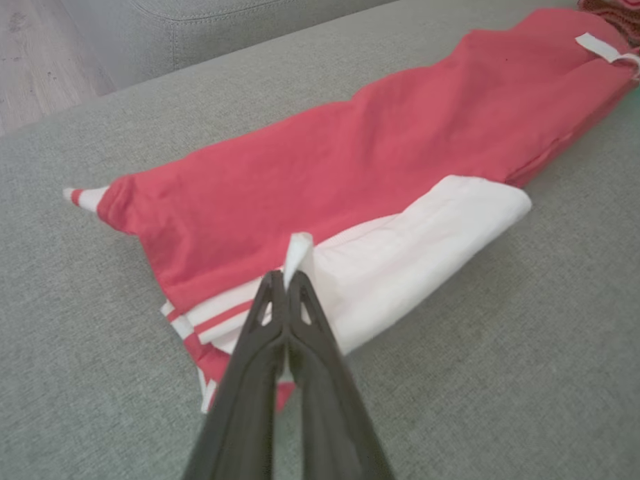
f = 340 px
Query: Which of the point at (9, 68) and the point at (205, 109) is at the greater distance from the camera?
Result: point at (9, 68)
Query: I'd like the distance from the camera to the point at (93, 146). Give it in millimetres. Leave out the unit.
Result: 215
Query: Which object has the greater depth, the point at (444, 410) or the point at (306, 185)?
Result: point at (306, 185)
Query: Estimate the distance between the camera and the point at (181, 151). Give it in millimetres. Leave out the unit.
Result: 213
